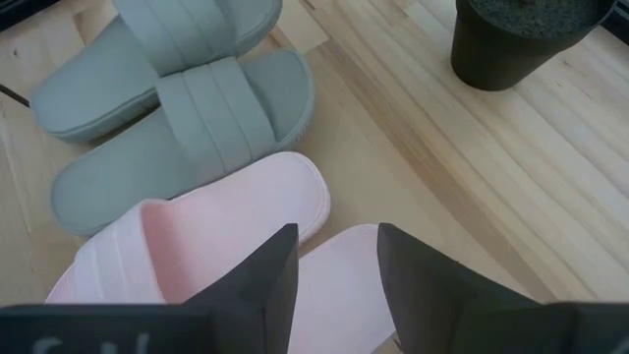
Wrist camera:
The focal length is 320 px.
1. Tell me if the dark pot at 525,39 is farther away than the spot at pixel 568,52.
no
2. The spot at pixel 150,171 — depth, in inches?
~11.0 inches
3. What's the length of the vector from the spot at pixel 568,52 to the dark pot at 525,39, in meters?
~0.157 meters
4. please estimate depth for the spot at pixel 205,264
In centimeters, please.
~25.0 centimeters
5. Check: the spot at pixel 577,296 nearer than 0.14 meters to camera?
no
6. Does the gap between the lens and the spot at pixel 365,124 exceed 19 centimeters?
yes
